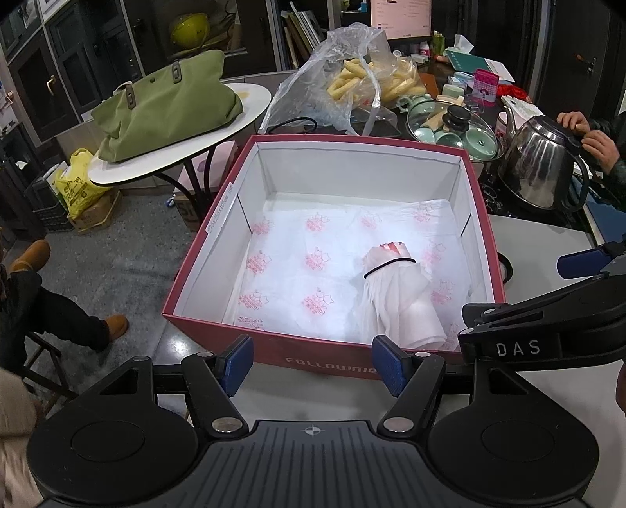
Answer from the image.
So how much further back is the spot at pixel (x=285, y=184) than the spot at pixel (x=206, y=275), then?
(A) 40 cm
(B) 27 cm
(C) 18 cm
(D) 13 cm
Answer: D
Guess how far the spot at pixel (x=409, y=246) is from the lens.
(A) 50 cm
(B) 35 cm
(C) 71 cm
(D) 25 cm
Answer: B
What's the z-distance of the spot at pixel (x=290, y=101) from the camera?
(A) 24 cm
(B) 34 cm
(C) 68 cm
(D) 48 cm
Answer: D
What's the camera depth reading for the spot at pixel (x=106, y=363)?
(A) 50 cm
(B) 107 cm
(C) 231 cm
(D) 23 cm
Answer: B
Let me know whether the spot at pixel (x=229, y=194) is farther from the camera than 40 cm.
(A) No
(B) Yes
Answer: A
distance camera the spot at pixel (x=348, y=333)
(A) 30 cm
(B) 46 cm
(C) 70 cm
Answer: A
